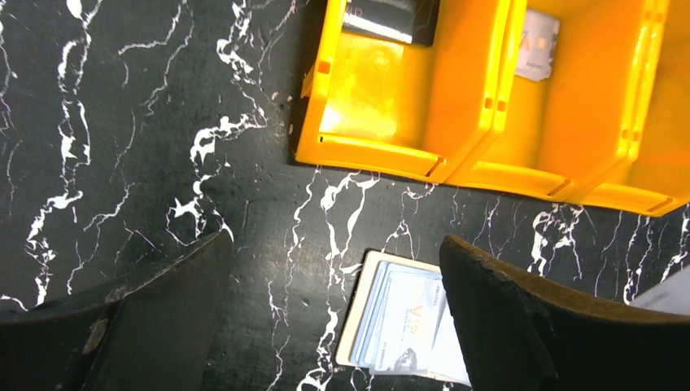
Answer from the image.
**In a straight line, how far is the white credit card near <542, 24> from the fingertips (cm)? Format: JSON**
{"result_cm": 30.9}

